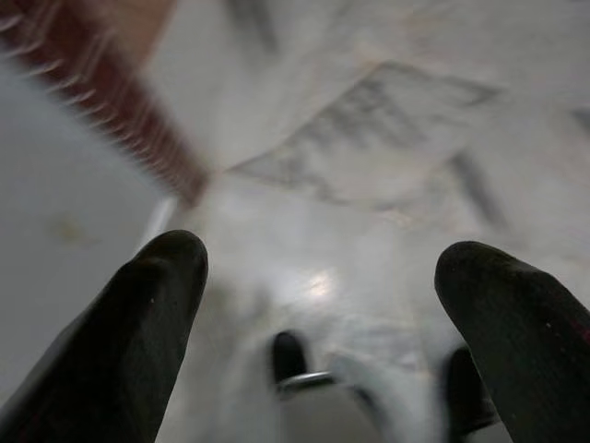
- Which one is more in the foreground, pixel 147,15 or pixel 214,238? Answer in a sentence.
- I'd say pixel 214,238.
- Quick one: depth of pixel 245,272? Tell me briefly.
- Approximately 668 mm.
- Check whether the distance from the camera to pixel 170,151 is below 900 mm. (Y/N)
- Y.
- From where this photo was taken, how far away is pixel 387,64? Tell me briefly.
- About 819 mm from the camera.
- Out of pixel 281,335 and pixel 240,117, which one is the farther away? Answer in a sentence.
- Pixel 240,117 lies farther out.
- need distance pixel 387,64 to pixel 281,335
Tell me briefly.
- ~613 mm
